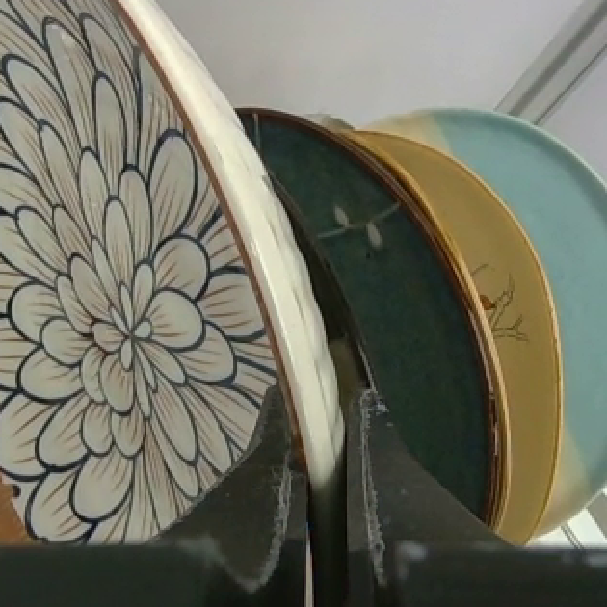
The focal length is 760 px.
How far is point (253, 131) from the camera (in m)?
0.260
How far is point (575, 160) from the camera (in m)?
0.318
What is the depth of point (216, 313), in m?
0.166
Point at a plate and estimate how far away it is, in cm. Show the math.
Pixel: (505, 268)
Endpoints: (424, 146), (552, 485)
Size in pixels = √((552 − 424)² + (485 − 146)²) = 362 px
Physical size ≈ 13.2 cm
Distance = focal length × physical size / size in pixels = 760 × 13.2 / 362 = 27.7 cm
